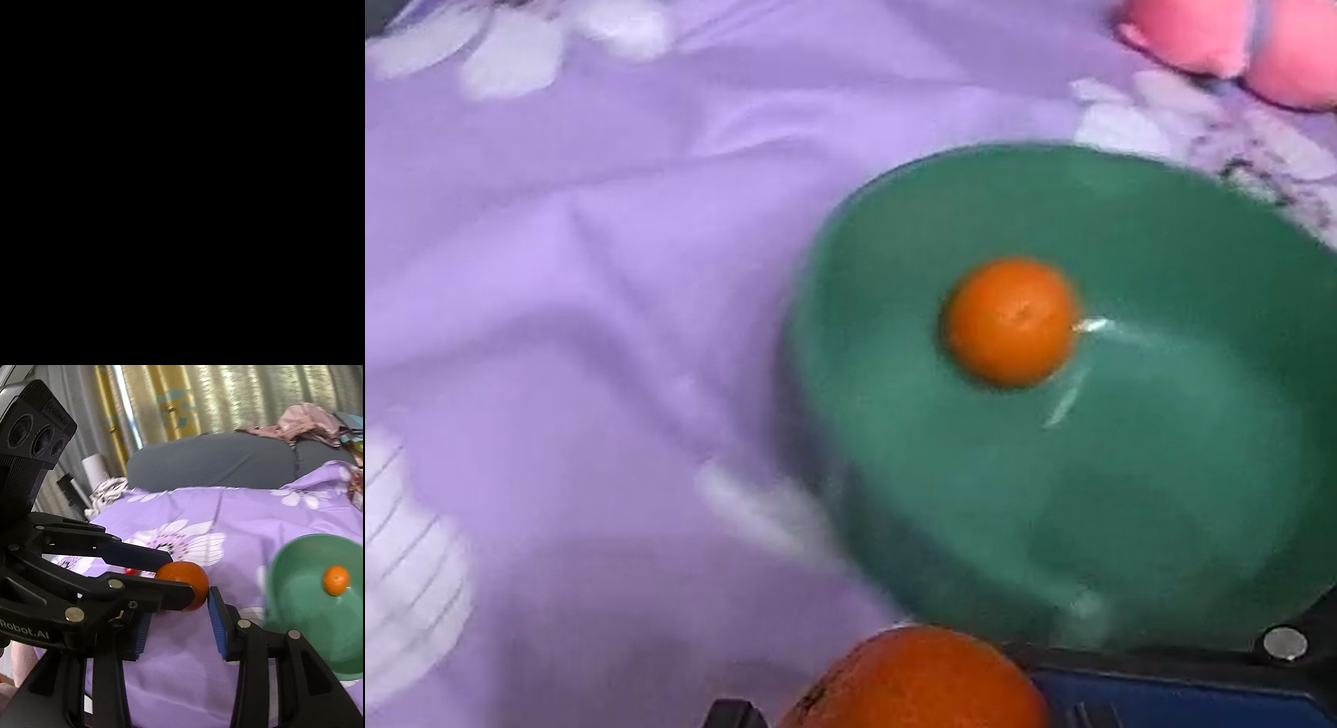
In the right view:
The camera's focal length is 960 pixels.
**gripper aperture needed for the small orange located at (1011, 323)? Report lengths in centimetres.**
5.0 centimetres

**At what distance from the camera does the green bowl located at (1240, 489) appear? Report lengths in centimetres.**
33.4 centimetres

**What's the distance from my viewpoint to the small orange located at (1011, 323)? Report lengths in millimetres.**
326 millimetres

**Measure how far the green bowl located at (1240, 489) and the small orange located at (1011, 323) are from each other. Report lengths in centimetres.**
10.3 centimetres

